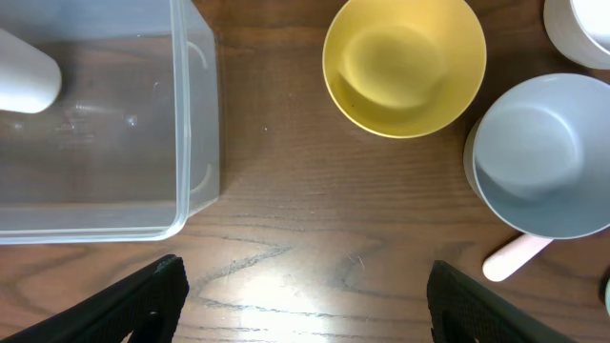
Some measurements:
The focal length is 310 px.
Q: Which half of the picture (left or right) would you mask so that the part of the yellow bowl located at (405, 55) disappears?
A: right
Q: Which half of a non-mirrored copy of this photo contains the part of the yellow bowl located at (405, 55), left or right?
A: right
